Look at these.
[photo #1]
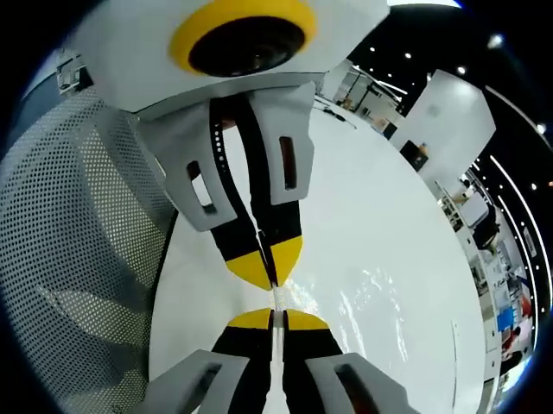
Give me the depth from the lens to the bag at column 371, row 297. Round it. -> about 21 centimetres
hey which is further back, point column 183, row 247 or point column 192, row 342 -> point column 183, row 247
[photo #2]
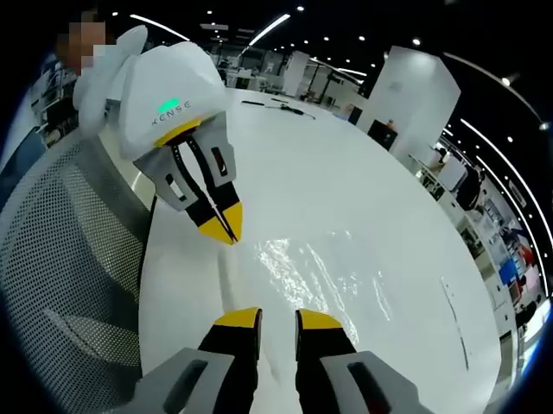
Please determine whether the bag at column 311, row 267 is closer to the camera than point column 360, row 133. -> yes
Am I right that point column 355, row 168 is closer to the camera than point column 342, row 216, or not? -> no
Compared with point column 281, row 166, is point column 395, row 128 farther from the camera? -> yes
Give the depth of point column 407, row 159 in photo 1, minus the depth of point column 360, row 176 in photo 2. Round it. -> 118 centimetres
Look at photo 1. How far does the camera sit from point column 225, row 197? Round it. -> about 9 centimetres
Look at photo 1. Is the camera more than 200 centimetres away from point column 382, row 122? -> yes
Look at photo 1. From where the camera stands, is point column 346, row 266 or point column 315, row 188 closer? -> point column 346, row 266
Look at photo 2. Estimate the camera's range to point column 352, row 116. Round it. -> about 215 centimetres
